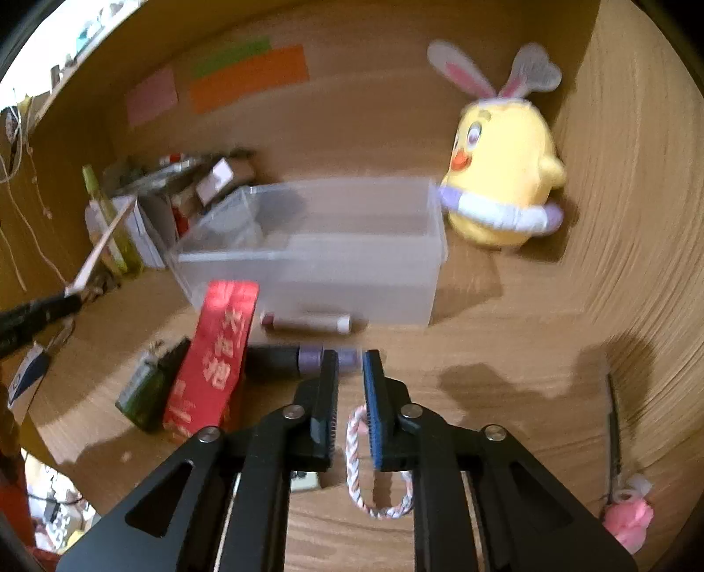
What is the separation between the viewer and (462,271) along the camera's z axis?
272 millimetres

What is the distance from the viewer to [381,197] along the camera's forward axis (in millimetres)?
312

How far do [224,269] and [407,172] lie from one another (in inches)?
11.69

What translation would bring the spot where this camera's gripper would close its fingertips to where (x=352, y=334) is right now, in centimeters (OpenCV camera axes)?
(0.4, -0.1, 10.1)

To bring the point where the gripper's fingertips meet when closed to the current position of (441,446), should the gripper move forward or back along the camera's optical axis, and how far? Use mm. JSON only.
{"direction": "back", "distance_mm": 68}

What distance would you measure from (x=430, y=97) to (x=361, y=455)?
41.1 centimetres

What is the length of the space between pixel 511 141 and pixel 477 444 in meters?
0.26

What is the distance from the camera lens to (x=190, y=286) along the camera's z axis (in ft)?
0.84

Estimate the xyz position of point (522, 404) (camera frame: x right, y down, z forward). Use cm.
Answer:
(12.7, 8.1, 15.4)

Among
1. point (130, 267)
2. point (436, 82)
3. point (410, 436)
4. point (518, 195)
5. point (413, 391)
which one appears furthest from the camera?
point (130, 267)

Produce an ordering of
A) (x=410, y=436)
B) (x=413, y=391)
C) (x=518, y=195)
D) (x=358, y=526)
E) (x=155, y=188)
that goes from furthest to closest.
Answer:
(x=155, y=188), (x=518, y=195), (x=413, y=391), (x=358, y=526), (x=410, y=436)

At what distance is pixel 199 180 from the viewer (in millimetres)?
346

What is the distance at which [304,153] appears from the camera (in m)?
0.38

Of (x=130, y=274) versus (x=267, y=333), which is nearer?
(x=267, y=333)

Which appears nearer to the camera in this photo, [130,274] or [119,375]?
[119,375]

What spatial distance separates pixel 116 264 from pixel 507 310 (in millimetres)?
575

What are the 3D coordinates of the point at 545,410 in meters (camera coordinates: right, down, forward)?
(0.145, 0.086, 0.145)

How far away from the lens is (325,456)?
64 millimetres

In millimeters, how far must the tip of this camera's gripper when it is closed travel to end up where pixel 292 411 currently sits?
55

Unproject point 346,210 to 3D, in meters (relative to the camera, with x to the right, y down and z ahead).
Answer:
(0.000, -0.103, 0.332)

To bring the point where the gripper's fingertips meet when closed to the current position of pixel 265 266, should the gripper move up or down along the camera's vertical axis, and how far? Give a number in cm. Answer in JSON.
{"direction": "up", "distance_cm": 5.7}

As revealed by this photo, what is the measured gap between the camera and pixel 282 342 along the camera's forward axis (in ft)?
0.76

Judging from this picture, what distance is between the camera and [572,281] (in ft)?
0.74

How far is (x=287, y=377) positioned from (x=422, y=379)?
0.331ft

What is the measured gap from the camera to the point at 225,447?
6.4 centimetres

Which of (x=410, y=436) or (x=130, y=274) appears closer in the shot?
(x=410, y=436)

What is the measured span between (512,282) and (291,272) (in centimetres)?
22.2
